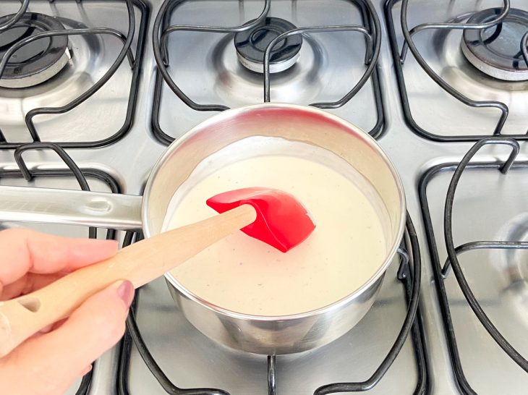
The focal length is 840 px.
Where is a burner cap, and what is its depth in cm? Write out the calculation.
Location: (260, 43)
Opposite edges: (236, 49), (301, 42)
Span in pixels = sqrt((301 - 236)**2 + (49 - 42)**2) = 65 px
Physical span ~ 5.1 cm
Distance = focal length * physical span / span in pixels = 840 * 5.1 / 65 = 65.9 cm
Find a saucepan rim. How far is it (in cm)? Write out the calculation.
Location: (297, 315)
Opposite edges: (147, 181), (399, 241)
Span in pixels = sqrt((399 - 147)**2 + (241 - 181)**2) = 259 px
Physical span ~ 15.2 cm
Distance = focal length * physical span / span in pixels = 840 * 15.2 / 259 = 49.3 cm
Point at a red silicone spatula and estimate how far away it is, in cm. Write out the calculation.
Location: (270, 215)
Opposite edges: (217, 194), (311, 232)
Span in pixels = sqrt((311 - 217)**2 + (232 - 194)**2) = 101 px
Physical span ~ 6.7 cm
Distance = focal length * physical span / span in pixels = 840 * 6.7 / 101 = 55.7 cm
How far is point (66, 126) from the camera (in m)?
0.643
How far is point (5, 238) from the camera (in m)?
0.477
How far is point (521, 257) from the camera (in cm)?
56.2
